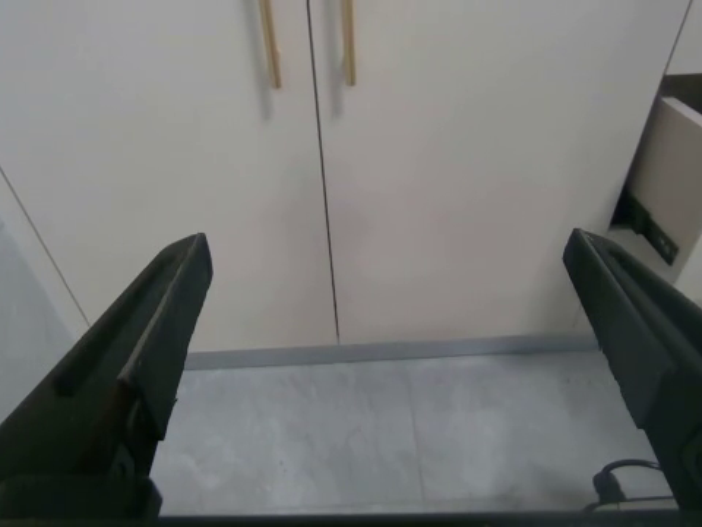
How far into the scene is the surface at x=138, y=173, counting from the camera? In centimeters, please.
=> approximately 60.6 centimeters
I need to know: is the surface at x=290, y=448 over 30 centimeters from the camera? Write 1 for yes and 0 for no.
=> 1
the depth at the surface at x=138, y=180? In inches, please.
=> approximately 24.1 inches
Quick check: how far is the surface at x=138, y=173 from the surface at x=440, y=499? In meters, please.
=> approximately 0.657 meters
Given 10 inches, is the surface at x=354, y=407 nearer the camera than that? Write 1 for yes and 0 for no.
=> 0
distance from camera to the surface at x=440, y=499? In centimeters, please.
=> approximately 74.0 centimeters
